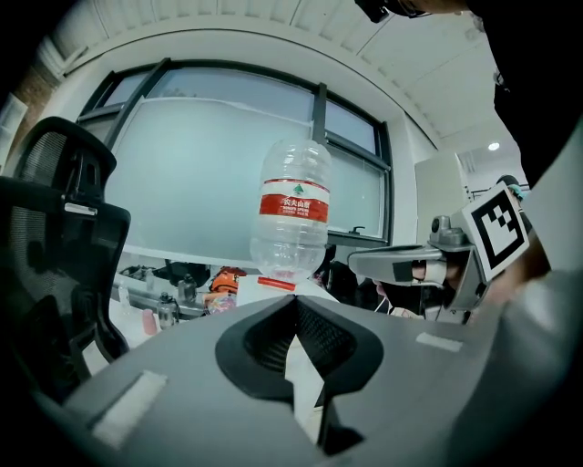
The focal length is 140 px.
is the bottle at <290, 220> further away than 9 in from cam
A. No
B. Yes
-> B
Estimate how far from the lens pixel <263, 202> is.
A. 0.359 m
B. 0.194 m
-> A
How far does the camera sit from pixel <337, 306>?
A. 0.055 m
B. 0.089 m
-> B
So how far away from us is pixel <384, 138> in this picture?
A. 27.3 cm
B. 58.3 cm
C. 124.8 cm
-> C
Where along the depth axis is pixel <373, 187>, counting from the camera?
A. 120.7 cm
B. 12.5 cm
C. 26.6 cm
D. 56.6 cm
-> A
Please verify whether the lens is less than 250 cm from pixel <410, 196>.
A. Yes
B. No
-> A
